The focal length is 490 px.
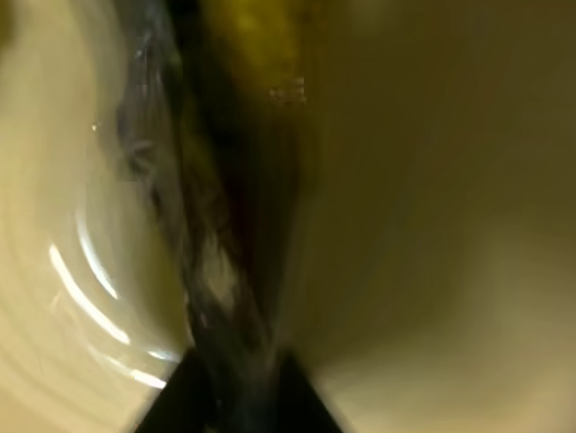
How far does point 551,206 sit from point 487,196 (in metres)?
0.011

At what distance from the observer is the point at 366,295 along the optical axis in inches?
3.77

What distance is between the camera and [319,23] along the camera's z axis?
7.7 cm

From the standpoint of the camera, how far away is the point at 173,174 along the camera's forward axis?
0.270 feet

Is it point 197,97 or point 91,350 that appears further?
point 91,350

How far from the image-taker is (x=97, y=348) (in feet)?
0.325

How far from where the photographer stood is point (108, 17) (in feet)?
0.249

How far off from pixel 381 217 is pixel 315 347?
0.029 m

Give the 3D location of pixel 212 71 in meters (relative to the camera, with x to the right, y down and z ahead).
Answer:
(-0.012, -0.023, 0.077)

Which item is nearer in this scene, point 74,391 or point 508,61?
point 508,61

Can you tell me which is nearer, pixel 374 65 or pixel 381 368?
pixel 374 65

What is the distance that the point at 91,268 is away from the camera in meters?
0.093

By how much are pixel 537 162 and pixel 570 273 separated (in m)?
0.023

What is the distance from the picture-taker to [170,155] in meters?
0.081

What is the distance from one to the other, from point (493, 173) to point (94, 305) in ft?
0.257

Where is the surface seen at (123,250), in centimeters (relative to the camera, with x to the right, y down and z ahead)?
(-3.2, 0.7, 9.1)

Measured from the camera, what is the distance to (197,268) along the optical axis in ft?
0.286

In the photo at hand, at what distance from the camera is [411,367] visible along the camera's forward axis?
0.334 ft

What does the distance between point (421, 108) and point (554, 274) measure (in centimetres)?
4.0

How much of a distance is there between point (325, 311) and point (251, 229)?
23 millimetres

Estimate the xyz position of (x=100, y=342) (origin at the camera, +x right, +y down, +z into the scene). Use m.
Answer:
(-0.039, 0.026, 0.099)
